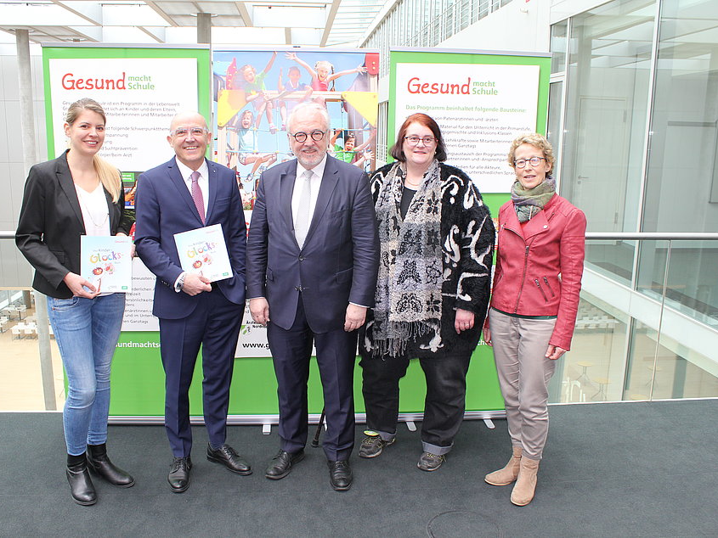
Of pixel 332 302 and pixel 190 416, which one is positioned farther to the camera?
pixel 190 416

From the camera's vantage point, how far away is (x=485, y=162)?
316 cm

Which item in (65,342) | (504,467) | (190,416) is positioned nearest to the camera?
(65,342)

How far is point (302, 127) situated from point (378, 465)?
5.55 ft

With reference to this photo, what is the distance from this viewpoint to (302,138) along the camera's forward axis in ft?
7.70

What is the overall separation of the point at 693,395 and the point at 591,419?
0.99 meters

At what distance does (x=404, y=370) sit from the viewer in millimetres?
2817

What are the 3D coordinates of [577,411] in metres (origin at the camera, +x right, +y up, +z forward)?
(1.36, -0.89, 3.48)

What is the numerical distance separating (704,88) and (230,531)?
249 inches

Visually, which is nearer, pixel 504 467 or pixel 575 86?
pixel 504 467

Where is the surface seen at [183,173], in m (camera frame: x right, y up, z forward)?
(-0.77, 0.42, 2.40)

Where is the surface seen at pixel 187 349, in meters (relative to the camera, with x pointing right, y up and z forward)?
(-0.77, -0.36, 2.46)

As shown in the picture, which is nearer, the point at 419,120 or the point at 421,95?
the point at 419,120

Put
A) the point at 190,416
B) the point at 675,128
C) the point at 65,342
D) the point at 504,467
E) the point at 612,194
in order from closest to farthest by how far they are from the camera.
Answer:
the point at 65,342 < the point at 504,467 < the point at 190,416 < the point at 675,128 < the point at 612,194

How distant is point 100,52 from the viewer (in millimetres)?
2908

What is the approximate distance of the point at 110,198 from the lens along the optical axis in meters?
2.35

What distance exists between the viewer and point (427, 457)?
109 inches

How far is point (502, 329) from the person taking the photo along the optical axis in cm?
251

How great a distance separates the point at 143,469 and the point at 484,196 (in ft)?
7.69

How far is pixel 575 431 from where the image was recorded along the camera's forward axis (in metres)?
3.22

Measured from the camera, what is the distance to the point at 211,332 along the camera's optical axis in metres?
2.49

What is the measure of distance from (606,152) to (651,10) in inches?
70.6

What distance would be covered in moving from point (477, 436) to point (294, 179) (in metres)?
1.81
